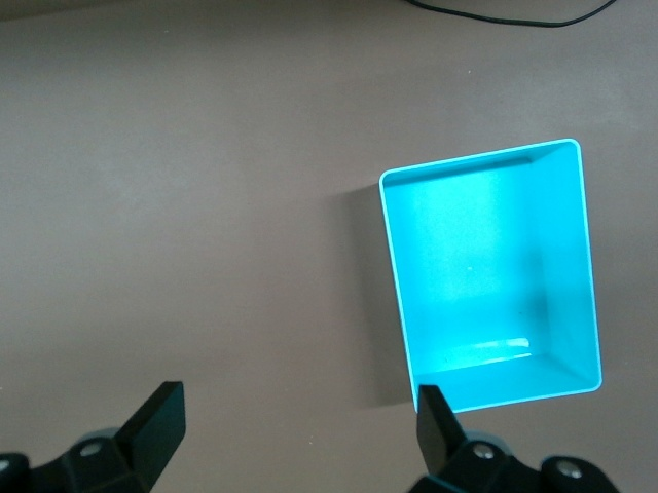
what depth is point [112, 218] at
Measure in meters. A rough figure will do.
Around 0.58 m.
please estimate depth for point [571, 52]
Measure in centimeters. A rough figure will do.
Around 54 cm.
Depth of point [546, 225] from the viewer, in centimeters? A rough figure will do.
Around 56 cm.
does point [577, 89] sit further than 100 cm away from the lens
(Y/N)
N.
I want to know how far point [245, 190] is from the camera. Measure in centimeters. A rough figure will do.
Around 57 cm.
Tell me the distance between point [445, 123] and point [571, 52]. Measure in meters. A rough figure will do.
Around 0.19 m.
